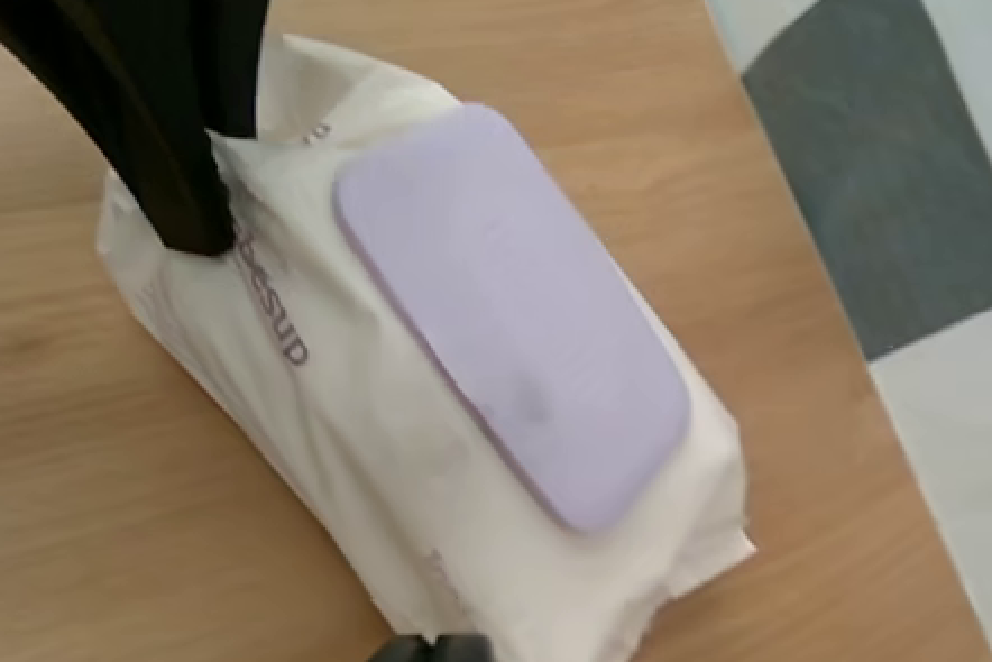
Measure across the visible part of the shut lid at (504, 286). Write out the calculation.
Actual span ≈ 11.0 cm
Endpoints: (396, 137), (647, 482)
Span in pixels = √((647 − 396)² + (482 − 137)²) = 427 px
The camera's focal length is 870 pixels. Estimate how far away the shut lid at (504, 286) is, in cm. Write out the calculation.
Depth = focal length × actual span / span in pixels = 870 × 11.0 / 427 = 22.4 cm
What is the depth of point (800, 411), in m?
0.37
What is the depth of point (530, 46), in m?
0.37
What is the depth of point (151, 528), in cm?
25.2
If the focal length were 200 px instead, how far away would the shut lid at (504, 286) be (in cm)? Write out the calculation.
Depth = focal length × actual span / span in pixels = 200 × 11.0 / 427 = 5.2 cm
